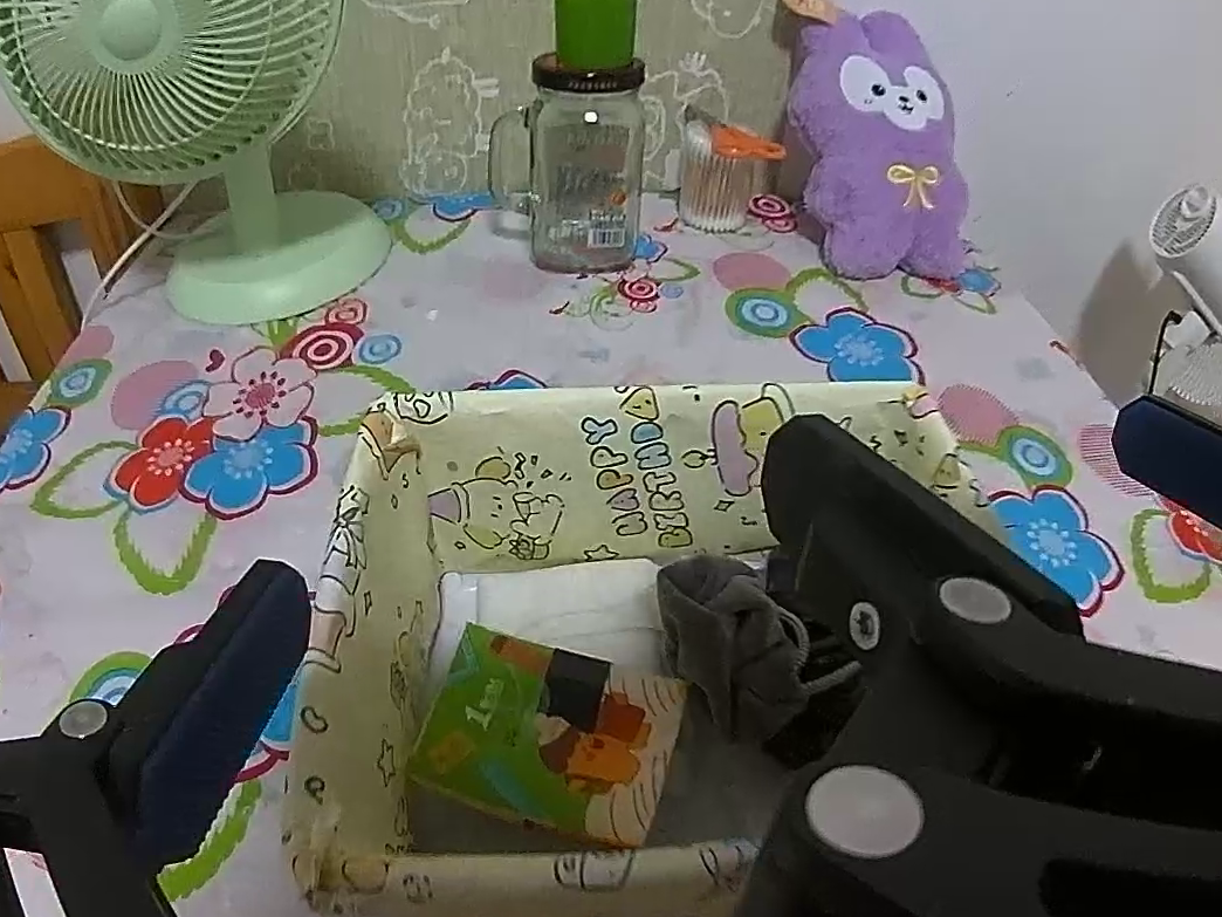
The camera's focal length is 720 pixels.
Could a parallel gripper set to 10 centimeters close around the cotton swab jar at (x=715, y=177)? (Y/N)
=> Y.
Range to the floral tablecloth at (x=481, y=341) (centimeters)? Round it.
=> It's about 43 centimeters away.
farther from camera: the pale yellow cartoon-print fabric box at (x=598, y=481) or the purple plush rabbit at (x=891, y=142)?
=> Farther: the purple plush rabbit
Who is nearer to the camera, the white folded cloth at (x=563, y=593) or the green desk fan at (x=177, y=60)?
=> The white folded cloth, I think.
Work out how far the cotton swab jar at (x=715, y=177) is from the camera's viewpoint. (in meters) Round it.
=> 0.53 meters, roughly.
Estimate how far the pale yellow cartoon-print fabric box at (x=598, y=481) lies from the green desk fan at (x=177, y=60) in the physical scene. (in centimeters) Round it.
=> My estimate is 29 centimeters.
